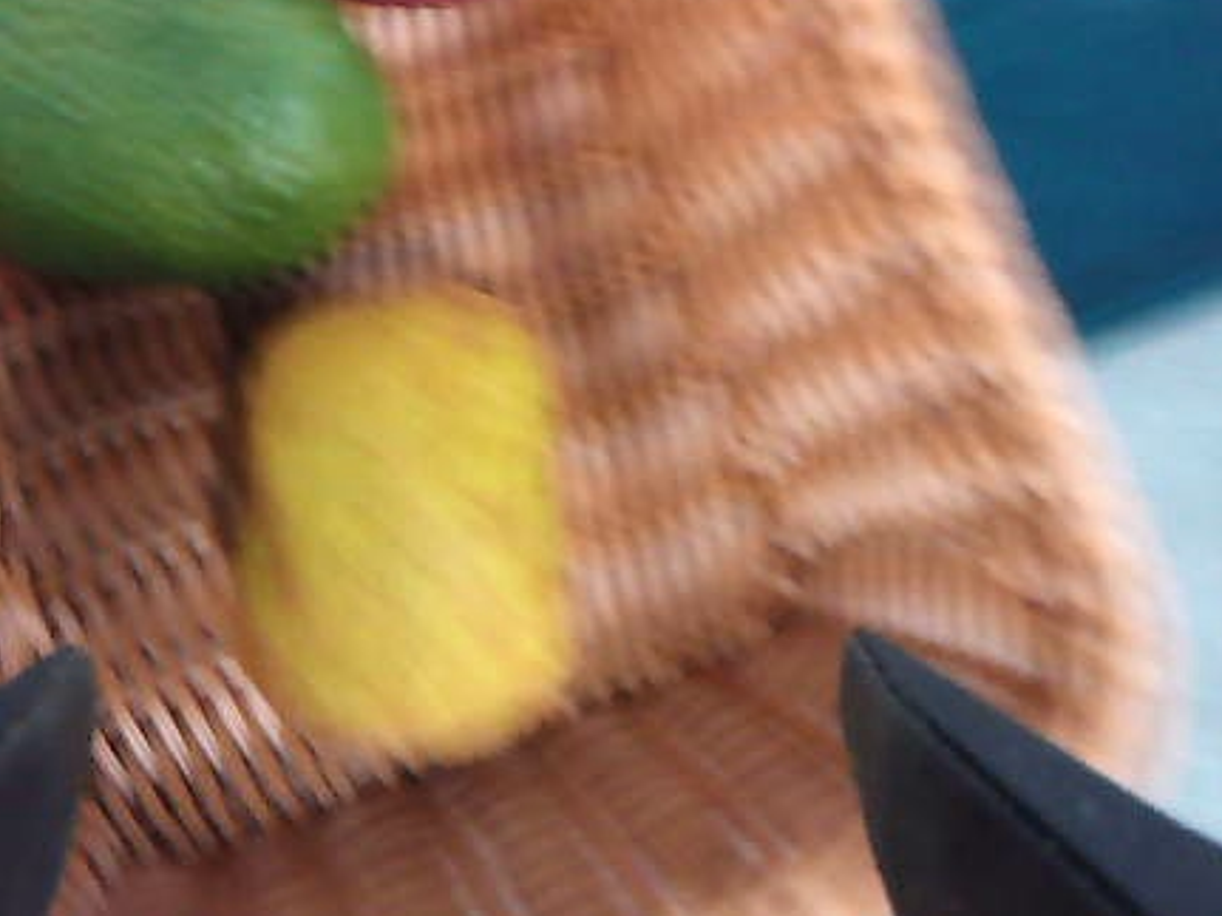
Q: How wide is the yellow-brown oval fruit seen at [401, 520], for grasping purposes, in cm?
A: approximately 4.8 centimetres
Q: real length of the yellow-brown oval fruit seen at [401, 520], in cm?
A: approximately 6.7 centimetres
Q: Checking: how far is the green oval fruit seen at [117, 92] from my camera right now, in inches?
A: approximately 7.3 inches
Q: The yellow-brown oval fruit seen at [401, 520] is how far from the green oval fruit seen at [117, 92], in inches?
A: approximately 2.9 inches
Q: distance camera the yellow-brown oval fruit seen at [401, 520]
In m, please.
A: approximately 0.184 metres
